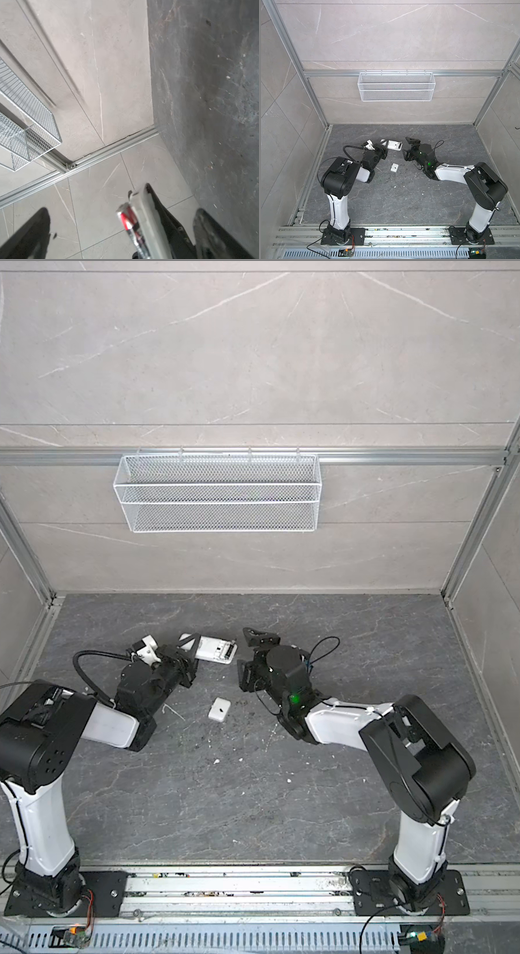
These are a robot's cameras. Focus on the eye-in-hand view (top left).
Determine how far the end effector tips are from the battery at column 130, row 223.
0.6 inches.
